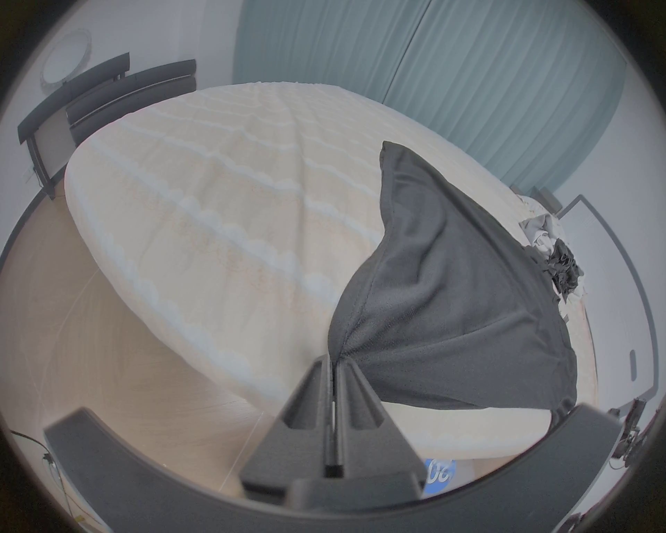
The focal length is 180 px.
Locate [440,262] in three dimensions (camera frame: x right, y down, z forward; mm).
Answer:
(112, -4, 169)

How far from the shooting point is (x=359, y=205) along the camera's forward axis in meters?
0.19

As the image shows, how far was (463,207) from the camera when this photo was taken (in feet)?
0.82

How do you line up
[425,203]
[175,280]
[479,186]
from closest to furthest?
[175,280] < [425,203] < [479,186]

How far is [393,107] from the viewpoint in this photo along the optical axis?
1.10 m

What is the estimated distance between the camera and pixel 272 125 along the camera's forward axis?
0.825 feet

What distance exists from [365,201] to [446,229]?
0.382 ft

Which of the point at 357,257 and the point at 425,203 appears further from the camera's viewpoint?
the point at 425,203

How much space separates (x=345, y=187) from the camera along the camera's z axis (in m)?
0.20

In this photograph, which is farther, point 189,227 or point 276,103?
point 276,103

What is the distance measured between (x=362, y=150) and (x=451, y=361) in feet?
1.09

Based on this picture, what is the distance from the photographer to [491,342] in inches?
5.51

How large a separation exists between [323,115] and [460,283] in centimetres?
44.8

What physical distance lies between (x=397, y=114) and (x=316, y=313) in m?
1.16

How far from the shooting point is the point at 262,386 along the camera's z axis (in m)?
0.09

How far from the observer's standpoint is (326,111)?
0.39 metres

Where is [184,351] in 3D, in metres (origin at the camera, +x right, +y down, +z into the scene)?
(-0.094, 0.054, 0.088)

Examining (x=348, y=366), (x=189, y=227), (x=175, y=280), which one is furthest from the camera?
(x=189, y=227)

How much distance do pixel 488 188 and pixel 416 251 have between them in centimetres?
69.9

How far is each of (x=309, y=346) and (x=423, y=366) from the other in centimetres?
8.8

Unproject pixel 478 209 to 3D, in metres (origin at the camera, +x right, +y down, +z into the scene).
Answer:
(0.282, -0.109, 0.277)

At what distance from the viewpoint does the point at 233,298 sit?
0.351 feet

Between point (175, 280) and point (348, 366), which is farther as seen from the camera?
point (175, 280)
